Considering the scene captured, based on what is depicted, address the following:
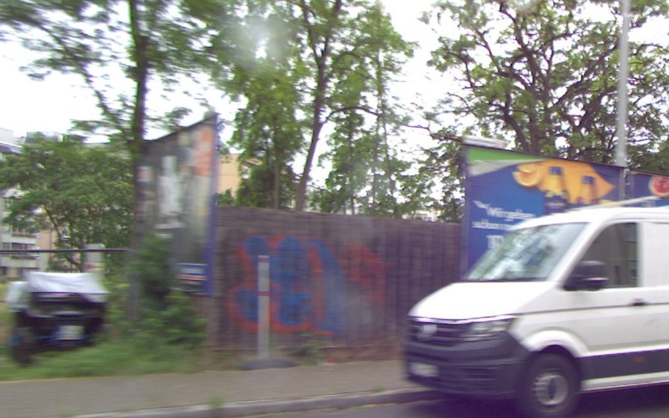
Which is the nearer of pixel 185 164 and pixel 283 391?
pixel 283 391

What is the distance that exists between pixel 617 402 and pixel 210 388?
4838mm

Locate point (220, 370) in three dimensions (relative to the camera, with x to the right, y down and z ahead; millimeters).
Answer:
(-1566, 2166, 9337)

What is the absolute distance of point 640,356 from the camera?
6671mm

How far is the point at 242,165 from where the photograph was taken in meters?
32.7

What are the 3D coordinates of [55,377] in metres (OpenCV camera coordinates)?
(-3.47, 2.08, 8.87)

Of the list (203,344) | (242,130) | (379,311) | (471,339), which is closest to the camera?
(471,339)

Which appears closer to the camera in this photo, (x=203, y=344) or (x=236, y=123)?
(x=203, y=344)

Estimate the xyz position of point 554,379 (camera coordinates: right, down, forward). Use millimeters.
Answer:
(2260, 1685, 6386)

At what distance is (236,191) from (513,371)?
1085 inches

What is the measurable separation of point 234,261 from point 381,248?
2.36 m

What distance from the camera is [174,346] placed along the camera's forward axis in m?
9.79

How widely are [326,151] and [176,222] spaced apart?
32117mm

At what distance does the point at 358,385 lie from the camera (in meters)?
8.02

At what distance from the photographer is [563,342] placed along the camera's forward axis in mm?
6373

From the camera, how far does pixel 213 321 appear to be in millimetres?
9939

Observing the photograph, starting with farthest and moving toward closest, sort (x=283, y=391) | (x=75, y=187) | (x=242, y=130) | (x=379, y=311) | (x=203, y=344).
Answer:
(x=75, y=187) > (x=242, y=130) > (x=379, y=311) > (x=203, y=344) > (x=283, y=391)

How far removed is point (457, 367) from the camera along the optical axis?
20.7 ft

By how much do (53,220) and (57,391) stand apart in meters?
76.6

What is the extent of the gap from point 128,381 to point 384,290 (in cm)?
415

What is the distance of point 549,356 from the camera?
249 inches

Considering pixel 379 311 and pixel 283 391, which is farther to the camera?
pixel 379 311

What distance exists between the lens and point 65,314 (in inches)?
432
